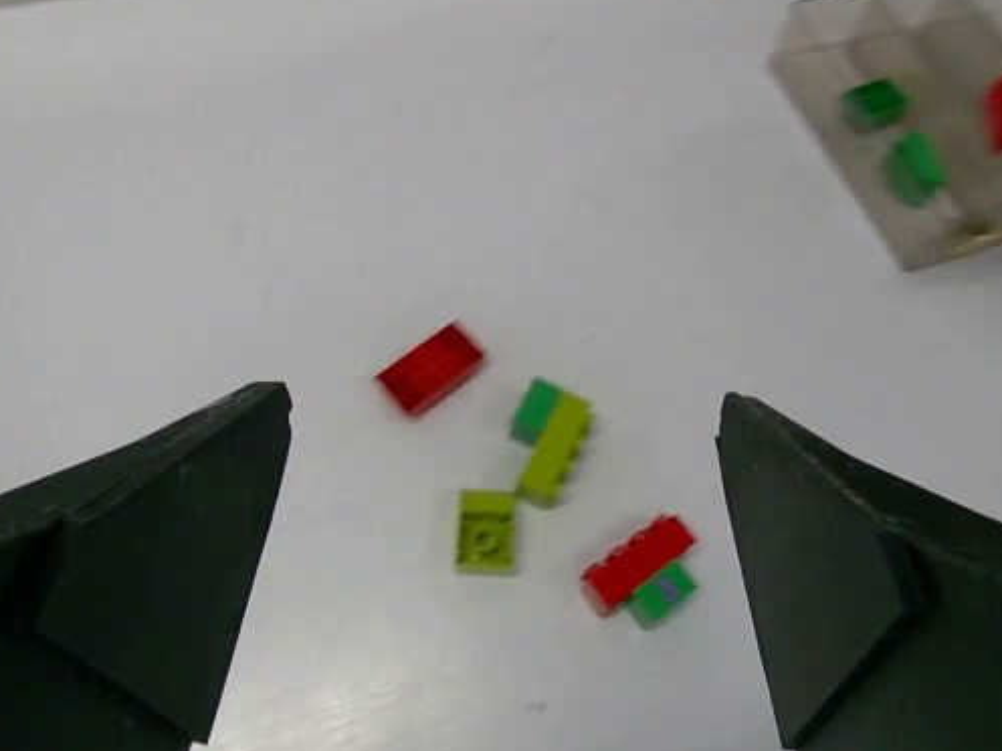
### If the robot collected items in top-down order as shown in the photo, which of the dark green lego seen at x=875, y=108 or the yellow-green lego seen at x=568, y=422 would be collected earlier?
the dark green lego

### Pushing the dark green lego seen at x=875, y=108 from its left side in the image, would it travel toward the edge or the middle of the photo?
the edge

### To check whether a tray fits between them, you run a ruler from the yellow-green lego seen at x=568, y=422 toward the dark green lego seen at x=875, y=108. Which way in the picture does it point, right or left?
right

